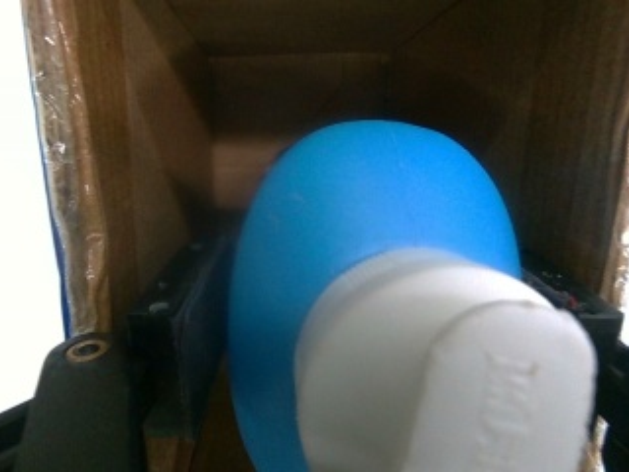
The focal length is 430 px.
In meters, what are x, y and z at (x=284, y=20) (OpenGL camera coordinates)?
(-0.011, 0.077, -0.153)

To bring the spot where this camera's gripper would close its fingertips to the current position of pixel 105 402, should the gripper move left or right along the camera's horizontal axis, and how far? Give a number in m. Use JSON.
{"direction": "left", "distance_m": 0.036}

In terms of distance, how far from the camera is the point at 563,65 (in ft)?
0.294

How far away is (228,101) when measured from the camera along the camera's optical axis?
0.718ft

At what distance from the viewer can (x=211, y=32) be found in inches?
6.36

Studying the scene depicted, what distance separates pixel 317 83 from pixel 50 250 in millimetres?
174

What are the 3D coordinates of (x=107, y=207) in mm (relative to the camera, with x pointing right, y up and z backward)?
(-39, 5, -79)

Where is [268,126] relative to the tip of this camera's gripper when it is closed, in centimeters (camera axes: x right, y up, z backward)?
(-3.3, 6.5, -11.0)

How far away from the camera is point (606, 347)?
0.068 m

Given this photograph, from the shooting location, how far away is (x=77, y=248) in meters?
0.074

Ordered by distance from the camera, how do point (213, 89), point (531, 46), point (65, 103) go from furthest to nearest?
point (213, 89)
point (531, 46)
point (65, 103)

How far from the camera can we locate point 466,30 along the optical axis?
0.383ft

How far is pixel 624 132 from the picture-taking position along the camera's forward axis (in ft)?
0.247

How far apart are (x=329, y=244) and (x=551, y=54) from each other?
2.73 inches

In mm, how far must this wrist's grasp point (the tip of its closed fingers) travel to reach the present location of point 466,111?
53

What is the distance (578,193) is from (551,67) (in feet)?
0.096

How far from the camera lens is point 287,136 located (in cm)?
22.5

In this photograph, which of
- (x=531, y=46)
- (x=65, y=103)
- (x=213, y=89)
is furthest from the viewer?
(x=213, y=89)

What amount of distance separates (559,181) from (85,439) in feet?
0.318

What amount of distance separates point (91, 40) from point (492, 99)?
0.098 m

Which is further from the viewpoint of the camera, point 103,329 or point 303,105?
point 303,105

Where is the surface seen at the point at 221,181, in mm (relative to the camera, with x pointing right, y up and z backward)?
(-50, 29, -228)

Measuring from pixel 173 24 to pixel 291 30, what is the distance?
5.8cm

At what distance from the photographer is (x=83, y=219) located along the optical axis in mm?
73

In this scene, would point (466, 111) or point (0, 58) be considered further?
point (0, 58)

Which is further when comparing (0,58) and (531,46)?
(0,58)

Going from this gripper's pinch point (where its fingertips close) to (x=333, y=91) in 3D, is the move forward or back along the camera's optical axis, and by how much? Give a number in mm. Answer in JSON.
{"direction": "forward", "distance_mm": 108}
